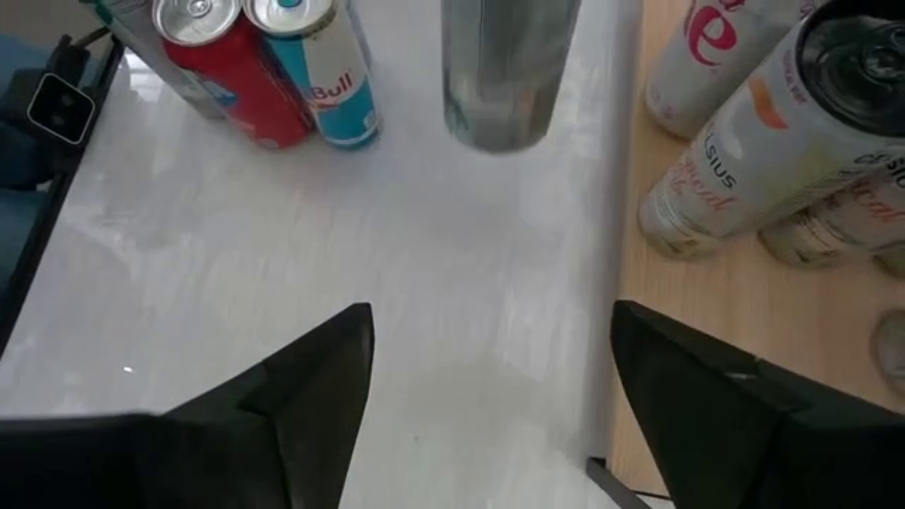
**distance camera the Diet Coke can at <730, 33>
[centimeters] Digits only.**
22.1

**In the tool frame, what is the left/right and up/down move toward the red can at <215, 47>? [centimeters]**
left by 14.5, up by 7.5

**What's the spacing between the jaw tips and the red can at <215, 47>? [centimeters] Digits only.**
25.2

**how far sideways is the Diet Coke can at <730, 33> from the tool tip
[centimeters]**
right by 12.7

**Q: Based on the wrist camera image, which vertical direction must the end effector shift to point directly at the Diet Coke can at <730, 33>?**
up

